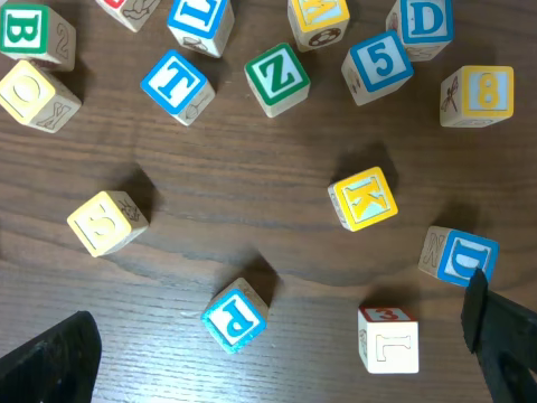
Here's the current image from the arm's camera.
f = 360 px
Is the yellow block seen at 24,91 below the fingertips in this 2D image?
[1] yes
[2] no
2

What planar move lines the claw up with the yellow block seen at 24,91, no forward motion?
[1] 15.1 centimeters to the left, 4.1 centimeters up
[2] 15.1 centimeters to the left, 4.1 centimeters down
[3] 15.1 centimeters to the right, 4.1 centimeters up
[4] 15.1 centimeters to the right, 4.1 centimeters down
1

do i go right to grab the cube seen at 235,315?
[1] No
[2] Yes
1

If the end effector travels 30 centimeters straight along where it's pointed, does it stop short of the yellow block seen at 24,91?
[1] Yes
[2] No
2

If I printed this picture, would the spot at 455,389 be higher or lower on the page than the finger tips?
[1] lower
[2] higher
1

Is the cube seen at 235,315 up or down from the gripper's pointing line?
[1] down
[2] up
1

